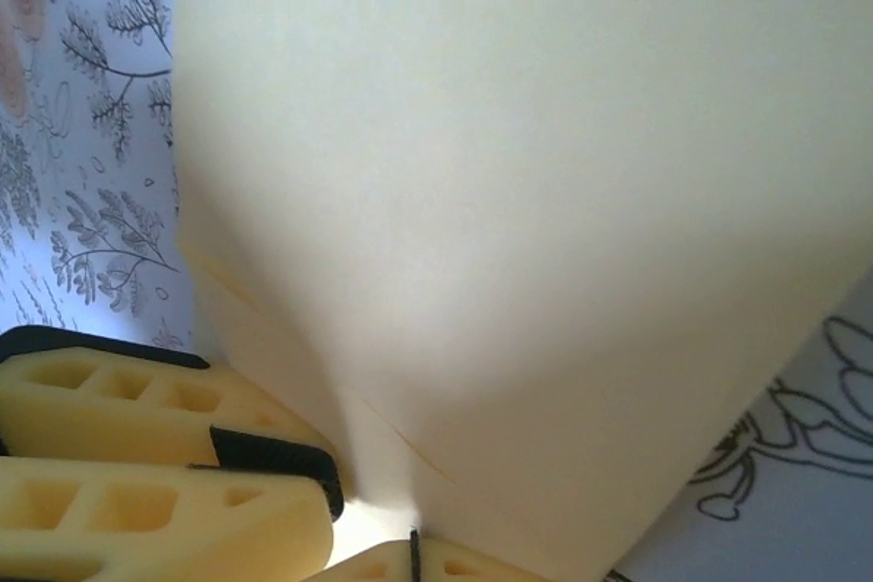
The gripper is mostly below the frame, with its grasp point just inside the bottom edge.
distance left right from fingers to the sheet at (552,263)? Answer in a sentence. The left-right offset of the sheet at (552,263) with respect to the end effector is 0.5 inches right.
